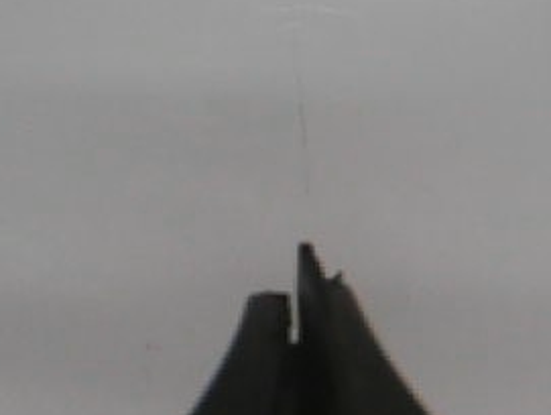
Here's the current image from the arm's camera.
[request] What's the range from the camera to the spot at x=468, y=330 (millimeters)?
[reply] About 310 mm
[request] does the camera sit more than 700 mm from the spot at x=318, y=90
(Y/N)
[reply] N
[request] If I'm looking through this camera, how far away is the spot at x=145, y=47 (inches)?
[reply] About 12.0 in
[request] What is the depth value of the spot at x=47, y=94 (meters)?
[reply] About 0.308 m
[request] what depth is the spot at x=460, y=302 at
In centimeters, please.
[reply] About 30.9 cm
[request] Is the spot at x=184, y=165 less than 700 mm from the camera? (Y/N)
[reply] Y
